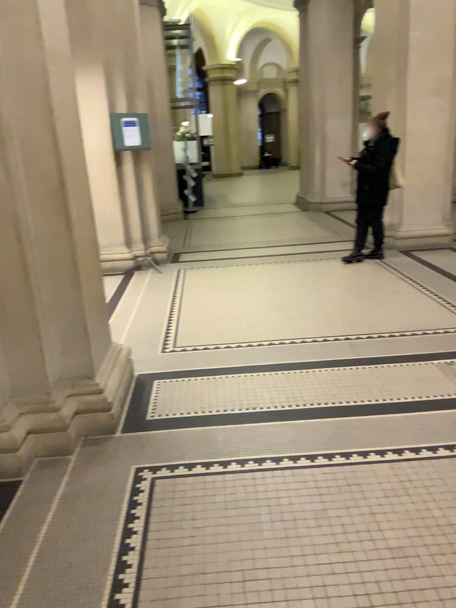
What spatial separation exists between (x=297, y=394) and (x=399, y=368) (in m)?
0.74

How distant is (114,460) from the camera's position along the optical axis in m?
2.38

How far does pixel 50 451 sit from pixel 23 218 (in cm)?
113

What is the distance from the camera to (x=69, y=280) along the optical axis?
258 centimetres

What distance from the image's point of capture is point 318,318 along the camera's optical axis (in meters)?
4.09

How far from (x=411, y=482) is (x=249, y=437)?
0.78 m

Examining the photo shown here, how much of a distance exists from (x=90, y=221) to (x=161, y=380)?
3.70 feet

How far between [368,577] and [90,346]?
1.68m

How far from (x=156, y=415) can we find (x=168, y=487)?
63cm

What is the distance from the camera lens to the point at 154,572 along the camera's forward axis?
1.75m

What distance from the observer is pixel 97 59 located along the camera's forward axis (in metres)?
2.88

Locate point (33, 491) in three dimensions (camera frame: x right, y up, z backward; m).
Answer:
(-0.85, -0.85, -2.19)

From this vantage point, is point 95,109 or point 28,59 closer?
point 28,59

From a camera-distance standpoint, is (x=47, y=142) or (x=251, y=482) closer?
(x=251, y=482)

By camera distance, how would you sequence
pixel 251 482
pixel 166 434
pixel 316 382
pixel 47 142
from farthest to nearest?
pixel 316 382 > pixel 166 434 > pixel 47 142 > pixel 251 482

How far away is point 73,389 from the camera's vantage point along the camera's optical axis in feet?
8.45

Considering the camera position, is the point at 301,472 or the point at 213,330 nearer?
the point at 301,472

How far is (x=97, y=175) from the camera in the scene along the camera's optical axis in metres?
3.01

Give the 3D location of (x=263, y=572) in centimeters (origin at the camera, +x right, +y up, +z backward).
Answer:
(13, -94, -172)

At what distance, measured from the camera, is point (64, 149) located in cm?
236

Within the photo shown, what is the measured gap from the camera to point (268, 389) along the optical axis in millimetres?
2992

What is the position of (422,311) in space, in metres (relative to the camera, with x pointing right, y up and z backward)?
(1.60, -0.11, -4.09)

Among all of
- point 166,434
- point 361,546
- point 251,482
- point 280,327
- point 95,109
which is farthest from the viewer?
point 280,327
